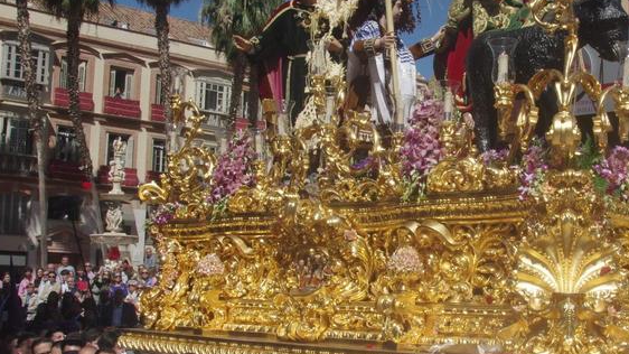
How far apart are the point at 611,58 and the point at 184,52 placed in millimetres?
37532

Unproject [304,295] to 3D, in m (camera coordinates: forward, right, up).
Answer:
(8.43, -0.07, -0.94)

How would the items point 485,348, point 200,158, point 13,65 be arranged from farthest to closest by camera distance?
point 13,65, point 200,158, point 485,348

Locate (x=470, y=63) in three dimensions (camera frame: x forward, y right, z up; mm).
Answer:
(8011, 1197, 873)

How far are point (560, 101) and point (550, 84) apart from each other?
1131 millimetres

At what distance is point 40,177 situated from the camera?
120 feet

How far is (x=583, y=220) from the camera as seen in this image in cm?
618

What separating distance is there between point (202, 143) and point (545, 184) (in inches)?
197

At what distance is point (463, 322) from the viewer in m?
6.90

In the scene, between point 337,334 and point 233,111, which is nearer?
point 337,334

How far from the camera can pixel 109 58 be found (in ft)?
148

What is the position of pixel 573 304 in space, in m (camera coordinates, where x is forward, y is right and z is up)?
(6.09, 1.53, -0.75)

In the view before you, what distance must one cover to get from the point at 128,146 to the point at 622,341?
4061 centimetres

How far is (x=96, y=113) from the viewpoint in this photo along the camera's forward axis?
44.7 metres

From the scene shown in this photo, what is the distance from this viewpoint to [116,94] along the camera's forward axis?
149ft

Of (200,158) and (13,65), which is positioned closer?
(200,158)

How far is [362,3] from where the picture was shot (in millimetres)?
10422

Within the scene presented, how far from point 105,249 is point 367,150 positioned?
3094 cm

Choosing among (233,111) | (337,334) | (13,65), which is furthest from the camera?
(13,65)

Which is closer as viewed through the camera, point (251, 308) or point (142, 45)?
point (251, 308)

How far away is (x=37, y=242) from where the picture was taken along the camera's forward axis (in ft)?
139

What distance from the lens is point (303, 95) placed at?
1073 centimetres

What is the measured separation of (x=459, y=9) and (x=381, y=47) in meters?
0.96
